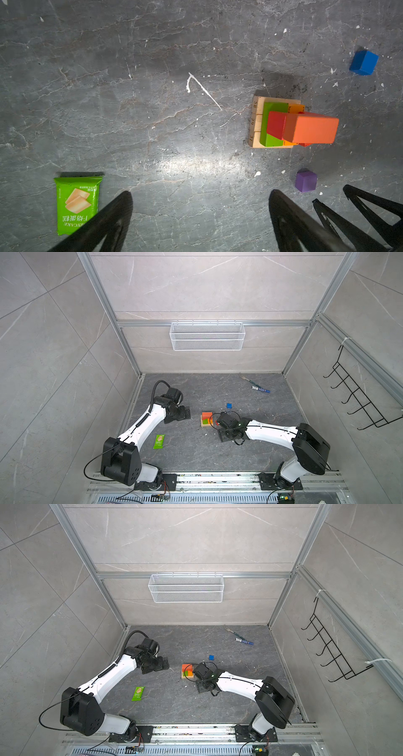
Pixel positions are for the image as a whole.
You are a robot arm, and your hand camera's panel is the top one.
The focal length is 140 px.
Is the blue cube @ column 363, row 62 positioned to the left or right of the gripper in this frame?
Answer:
Right
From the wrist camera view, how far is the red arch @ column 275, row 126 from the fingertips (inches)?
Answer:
~5.4 inches
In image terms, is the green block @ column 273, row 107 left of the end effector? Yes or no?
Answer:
No
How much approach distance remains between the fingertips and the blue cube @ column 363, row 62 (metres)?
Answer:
~0.179 metres
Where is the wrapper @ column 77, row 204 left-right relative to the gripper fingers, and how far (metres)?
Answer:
Left: 0.159 metres
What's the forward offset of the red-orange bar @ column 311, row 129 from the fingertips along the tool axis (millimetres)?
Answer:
~74 millimetres
